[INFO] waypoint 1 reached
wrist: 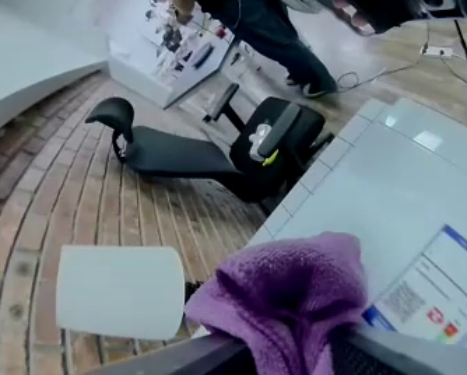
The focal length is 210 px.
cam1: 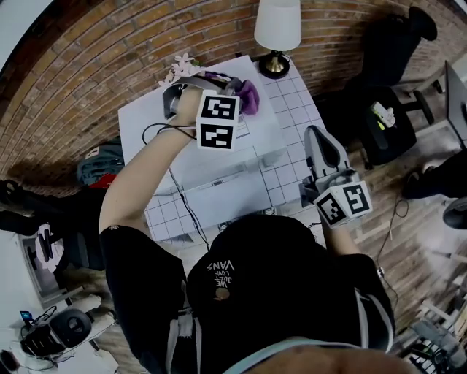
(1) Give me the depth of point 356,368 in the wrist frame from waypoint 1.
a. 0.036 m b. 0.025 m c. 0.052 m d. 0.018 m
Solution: c. 0.052 m
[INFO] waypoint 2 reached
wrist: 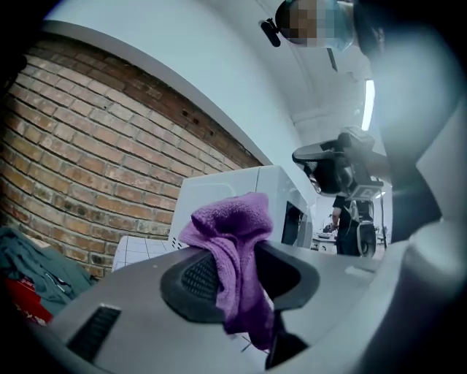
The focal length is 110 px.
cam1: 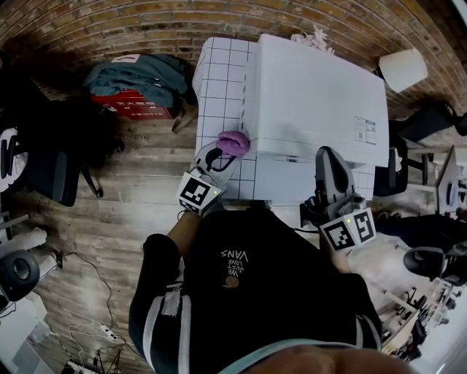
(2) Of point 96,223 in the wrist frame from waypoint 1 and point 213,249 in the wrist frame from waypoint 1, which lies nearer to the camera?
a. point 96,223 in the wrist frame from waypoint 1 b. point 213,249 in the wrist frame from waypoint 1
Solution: a. point 96,223 in the wrist frame from waypoint 1
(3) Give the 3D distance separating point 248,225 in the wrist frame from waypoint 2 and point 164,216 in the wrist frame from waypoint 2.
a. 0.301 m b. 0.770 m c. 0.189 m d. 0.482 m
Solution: d. 0.482 m
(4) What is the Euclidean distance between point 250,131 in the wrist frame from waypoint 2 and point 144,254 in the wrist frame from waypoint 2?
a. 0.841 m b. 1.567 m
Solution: a. 0.841 m
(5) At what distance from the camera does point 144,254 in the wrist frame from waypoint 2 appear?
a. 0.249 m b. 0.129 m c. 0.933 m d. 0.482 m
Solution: a. 0.249 m
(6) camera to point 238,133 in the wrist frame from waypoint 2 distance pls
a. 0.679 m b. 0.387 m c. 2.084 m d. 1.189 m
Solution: a. 0.679 m
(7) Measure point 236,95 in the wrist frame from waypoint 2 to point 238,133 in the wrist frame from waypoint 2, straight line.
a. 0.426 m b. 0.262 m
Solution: b. 0.262 m
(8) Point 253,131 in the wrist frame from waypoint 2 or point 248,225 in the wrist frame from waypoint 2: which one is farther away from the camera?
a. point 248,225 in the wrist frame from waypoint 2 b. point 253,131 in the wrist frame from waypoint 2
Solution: b. point 253,131 in the wrist frame from waypoint 2
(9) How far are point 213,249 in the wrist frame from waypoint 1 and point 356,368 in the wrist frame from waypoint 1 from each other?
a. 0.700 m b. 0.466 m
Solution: a. 0.700 m
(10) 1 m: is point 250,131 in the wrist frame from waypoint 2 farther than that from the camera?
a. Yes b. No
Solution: b. No
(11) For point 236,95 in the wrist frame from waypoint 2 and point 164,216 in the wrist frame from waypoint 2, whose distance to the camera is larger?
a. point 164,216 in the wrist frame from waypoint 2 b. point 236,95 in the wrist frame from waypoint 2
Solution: b. point 236,95 in the wrist frame from waypoint 2
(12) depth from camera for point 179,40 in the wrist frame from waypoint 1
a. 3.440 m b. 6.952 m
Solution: a. 3.440 m
